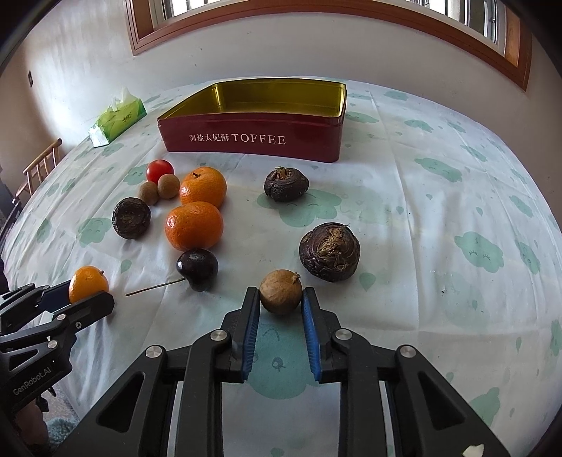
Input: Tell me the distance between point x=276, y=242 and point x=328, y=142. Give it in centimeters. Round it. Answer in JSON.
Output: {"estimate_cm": 11}
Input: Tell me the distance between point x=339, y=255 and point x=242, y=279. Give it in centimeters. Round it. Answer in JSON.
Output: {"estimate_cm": 7}
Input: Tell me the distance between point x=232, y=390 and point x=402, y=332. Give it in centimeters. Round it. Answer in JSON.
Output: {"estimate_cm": 11}
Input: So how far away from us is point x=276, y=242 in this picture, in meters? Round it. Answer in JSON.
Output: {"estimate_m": 0.16}
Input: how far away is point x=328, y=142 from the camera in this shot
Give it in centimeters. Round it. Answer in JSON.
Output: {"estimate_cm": 19}
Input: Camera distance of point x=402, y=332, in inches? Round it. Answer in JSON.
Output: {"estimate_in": 4}
